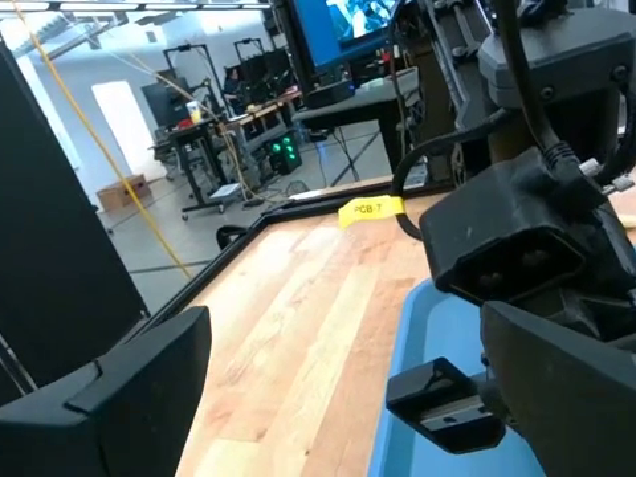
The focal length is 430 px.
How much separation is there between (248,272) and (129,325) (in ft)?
6.926

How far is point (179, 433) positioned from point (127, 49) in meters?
5.421

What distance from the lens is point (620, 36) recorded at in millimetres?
167

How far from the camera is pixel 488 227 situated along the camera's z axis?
155mm

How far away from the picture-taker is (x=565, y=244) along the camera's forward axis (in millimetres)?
156

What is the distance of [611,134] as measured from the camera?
18.7cm

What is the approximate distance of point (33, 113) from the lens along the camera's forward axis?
7.127 feet

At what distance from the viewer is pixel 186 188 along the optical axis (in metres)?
4.859

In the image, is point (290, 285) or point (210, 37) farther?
point (210, 37)

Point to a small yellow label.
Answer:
(366, 210)

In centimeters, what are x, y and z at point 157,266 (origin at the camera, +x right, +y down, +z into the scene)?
(-131.8, 23.3, 345.7)

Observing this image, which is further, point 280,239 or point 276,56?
point 276,56

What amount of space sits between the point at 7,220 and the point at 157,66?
347.5 cm

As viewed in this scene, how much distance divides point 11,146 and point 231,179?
2.791m

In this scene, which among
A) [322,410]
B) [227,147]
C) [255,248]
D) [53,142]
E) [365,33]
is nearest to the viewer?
[322,410]

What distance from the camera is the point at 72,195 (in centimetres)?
230.7

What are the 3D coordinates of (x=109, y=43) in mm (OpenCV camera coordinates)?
(-2260, -2114, 4549)

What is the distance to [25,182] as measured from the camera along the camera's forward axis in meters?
2.054
